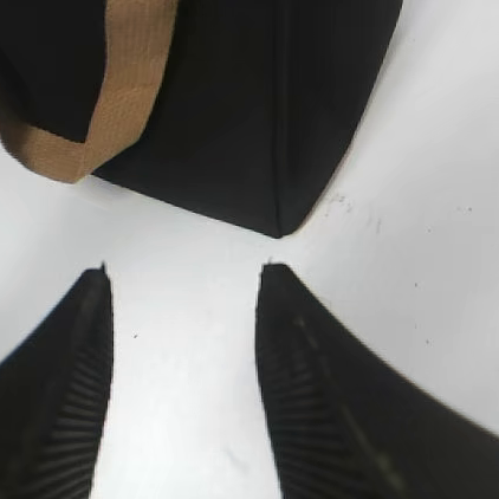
Viewed through the wrist-mounted camera, the bag at (254, 34) is displaced vertically from the gripper's boresight by 4.1cm up.
Relative to the gripper, the bag at (254, 34) is on the right.
Projected onto the approach axis, the distance from the fingertips to the bag at (254, 34) comes to 10.0cm.
